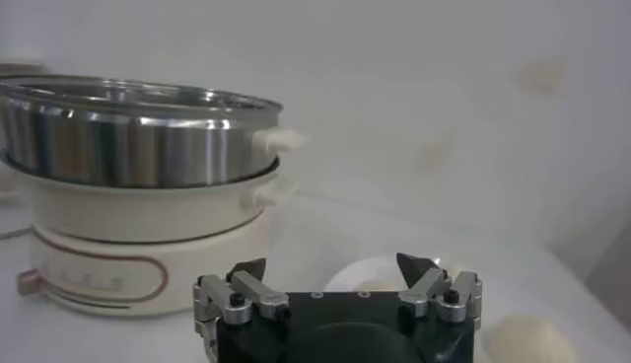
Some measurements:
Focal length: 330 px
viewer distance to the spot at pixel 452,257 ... 22.0in
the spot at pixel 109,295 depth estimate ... 12.5in
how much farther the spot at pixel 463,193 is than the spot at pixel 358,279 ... 9.3in
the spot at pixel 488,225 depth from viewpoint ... 26.7in
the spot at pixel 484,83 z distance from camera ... 24.0in
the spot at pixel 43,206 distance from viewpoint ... 11.6in
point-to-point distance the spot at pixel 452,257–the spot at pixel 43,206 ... 22.0in
